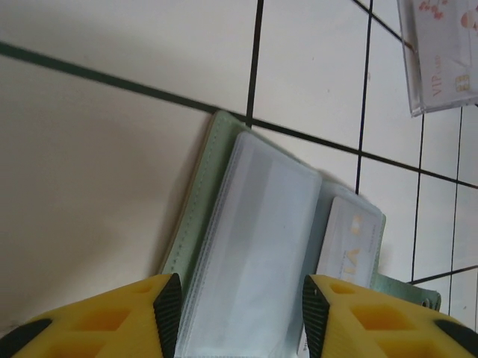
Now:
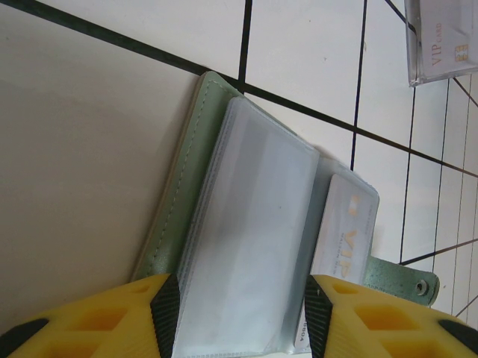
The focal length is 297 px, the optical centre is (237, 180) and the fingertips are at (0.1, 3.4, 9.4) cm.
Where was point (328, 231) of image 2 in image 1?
[331, 249]
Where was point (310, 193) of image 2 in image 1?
[313, 214]
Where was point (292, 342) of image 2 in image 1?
[295, 352]
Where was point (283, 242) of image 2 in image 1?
[286, 259]
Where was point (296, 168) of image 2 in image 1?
[299, 191]
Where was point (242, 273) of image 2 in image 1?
[248, 285]
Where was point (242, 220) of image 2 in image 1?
[248, 238]
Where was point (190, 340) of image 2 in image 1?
[201, 342]
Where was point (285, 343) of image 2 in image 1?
[289, 353]
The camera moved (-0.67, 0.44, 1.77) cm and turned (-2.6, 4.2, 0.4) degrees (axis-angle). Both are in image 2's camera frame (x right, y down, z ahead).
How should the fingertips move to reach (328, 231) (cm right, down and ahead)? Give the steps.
Match in image 1: (331, 249)
Lens distortion: small
Without the rotation = (331, 249) rotated by (2.6, -4.2, -0.4) degrees = (307, 233)
Parallax in x = 307 − 328 = -21 px
Pixels from centre = 307 − 237 = 70 px
Depth = (focal length × move right − pixels from centre × move ahead) ÷ parallax = (297 × (-0.67) − 70 × 1.77) ÷ (-21) = (-198.99 − 123.9) ÷ (-21) = -322.89 ÷ (-21) = 15.4 cm
Right of the camera = (x − centre x) × depth ÷ focal length = (328 − 237) × 15.4 ÷ 297 = 4.7 cm
Down from the camera = (y − centre y) × depth ÷ focal length = (231 − 180) × 15.4 ÷ 297 = 2.6 cm
From the fingertips = (right, down, depth) − fingertips = (4.7, 2.6, 15.4) − (0.1, 3.4, 9.4) = (4.6, -0.8, 6.0) cm
Between the fingers? no
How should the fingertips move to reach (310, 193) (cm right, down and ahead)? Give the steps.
Match in image 1: (313, 214)
Lens distortion: small
Without the rotation = (313, 214) rotated by (2.6, -4.2, -0.4) degrees = (290, 200)
Parallax in x = 290 − 310 = -20 px
Pixels from centre = 290 − 237 = 53 px
Depth = (focal length × move right − pixels from centre × move ahead) ÷ parallax = (297 × (-0.67) − 53 × 1.77) ÷ (-20) = (-198.99 − 93.81) ÷ (-20) = -292.8 ÷ (-20) = 14.6 cm
Right of the camera = (x − centre x) × depth ÷ focal length = (310 − 237) × 14.6 ÷ 297 = 3.6 cm
Down from the camera = (y − centre y) × depth ÷ focal length = (193 − 180) × 14.6 ÷ 297 = 0.6 cm
From the fingertips = (right, down, depth) − fingertips = (3.6, 0.6, 14.6) − (0.1, 3.4, 9.4) = (3.5, -2.8, 5.2) cm
Between the fingers? no
